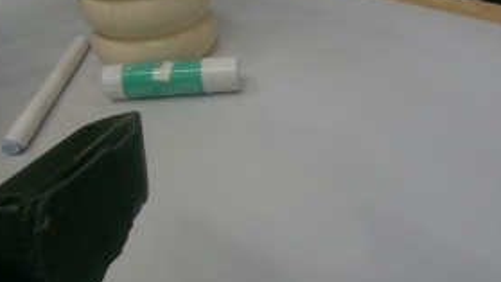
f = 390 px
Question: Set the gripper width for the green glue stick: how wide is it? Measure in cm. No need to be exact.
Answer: 2 centimetres.

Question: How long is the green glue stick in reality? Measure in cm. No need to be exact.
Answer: 10 centimetres.

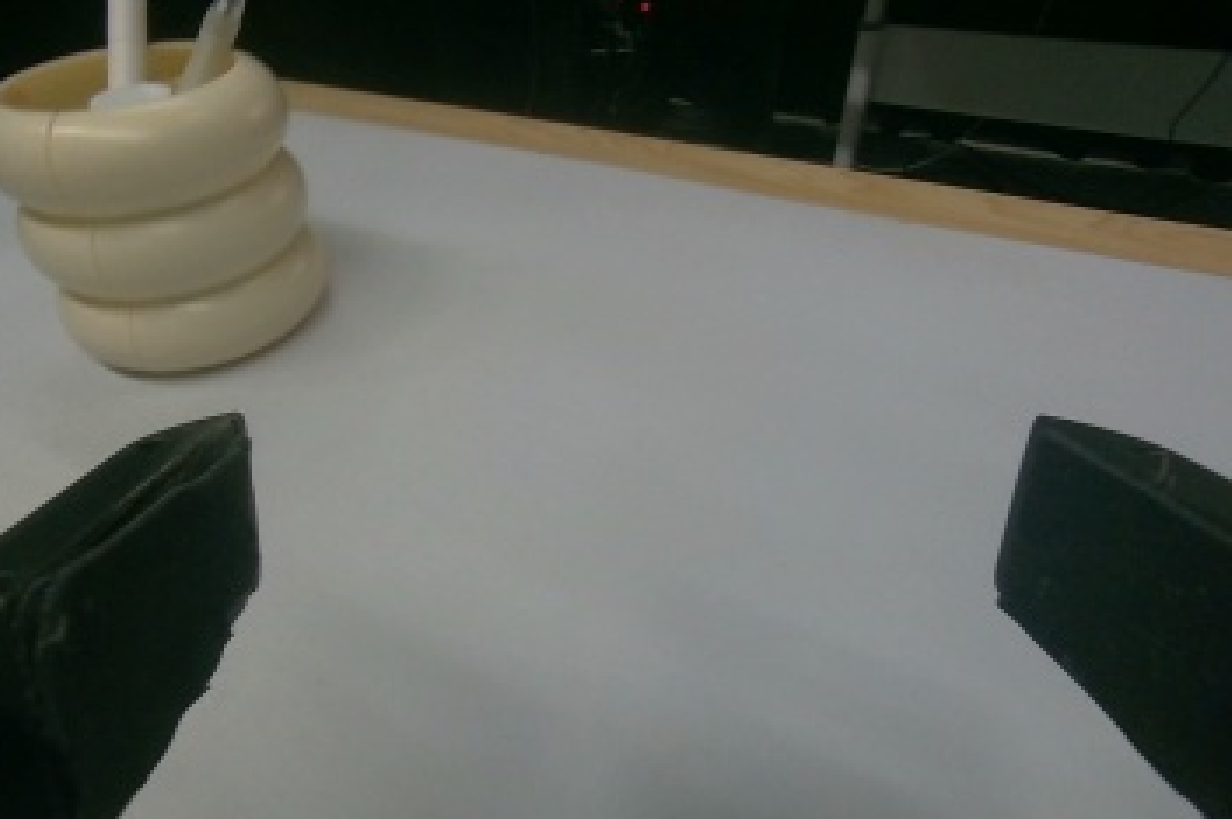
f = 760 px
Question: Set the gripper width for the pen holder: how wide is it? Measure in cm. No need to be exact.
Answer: 10 centimetres.

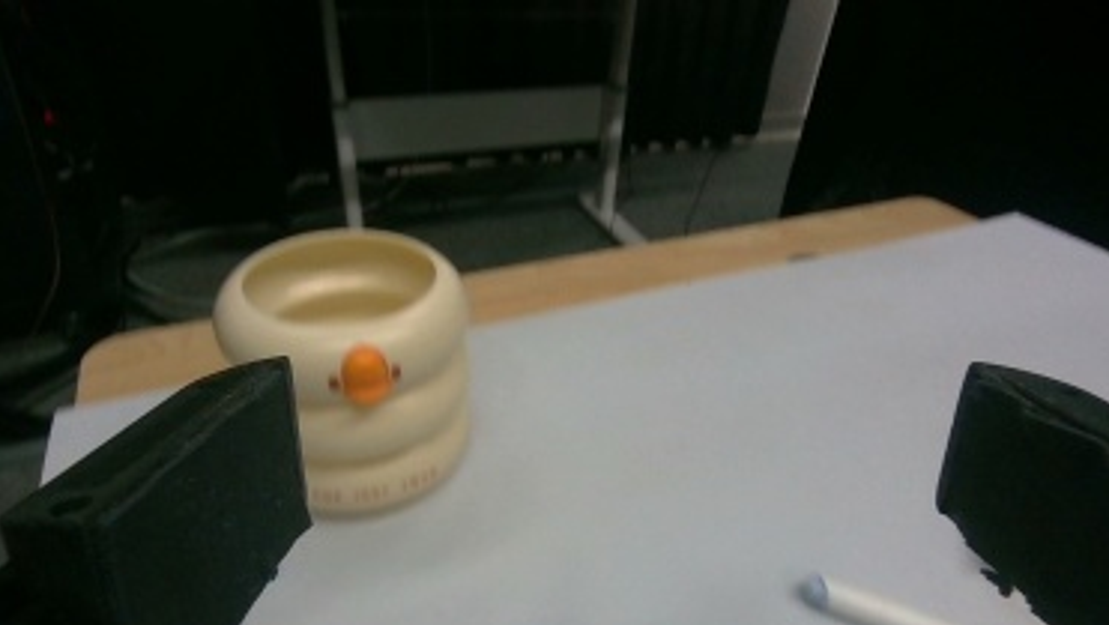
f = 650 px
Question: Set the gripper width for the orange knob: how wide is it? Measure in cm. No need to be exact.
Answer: 2 centimetres.

